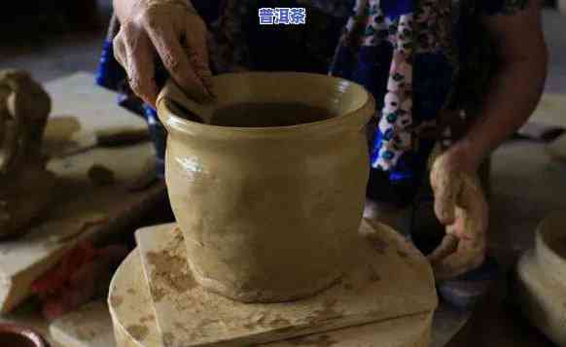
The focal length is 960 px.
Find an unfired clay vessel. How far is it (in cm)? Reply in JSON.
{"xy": [268, 182], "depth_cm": 103.6}
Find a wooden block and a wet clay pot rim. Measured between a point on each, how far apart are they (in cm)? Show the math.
Wooden block: at (285, 319), depth: about 108.6 cm
Wet clay pot rim: at (265, 93), depth: about 117.4 cm
Difference across the image: about 26.4 cm
Depth difference = 117.4 - 108.6 = 8.8 cm
Straight-line distance = sqrt(difference across the image^2 + depth difference^2) = sqrt(26.4^2 + 8.8^2) = 27.8 cm
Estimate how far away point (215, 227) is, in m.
1.08
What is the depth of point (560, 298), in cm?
140.0
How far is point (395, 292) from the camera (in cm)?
112.3
